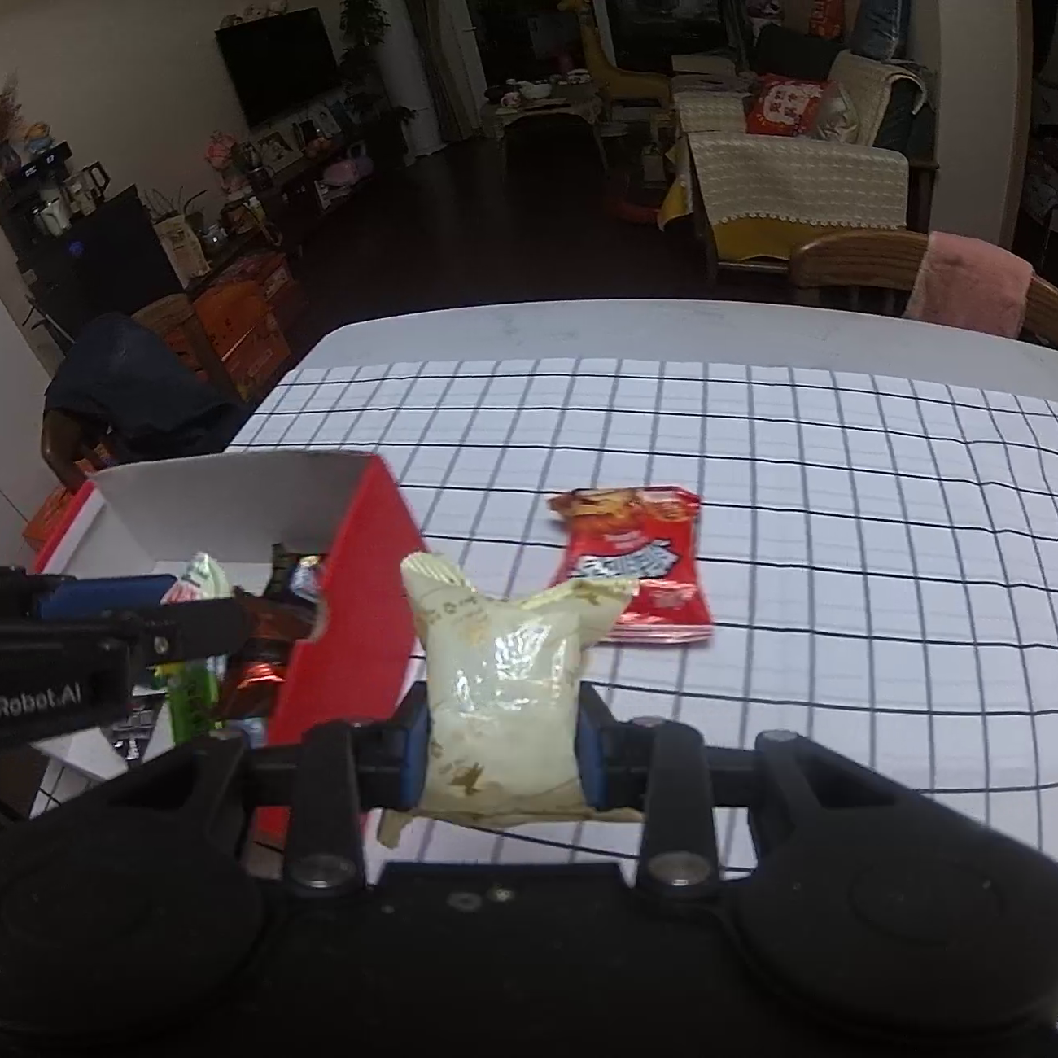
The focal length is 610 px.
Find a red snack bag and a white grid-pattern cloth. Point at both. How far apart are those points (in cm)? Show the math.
Red snack bag: at (622, 531), depth ≈ 36.6 cm
White grid-pattern cloth: at (934, 585), depth ≈ 32.4 cm
Gap in the image plane ≈ 21.1 cm
Depth gap = 36.6 − 32.4 = 4.2 cm
Straight-line distance = √(gap in the image plane² + depth gap²) = √(21.1² + 4.2²) = 21.5 cm
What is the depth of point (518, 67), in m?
3.537
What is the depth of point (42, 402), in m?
1.548
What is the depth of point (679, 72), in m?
3.211
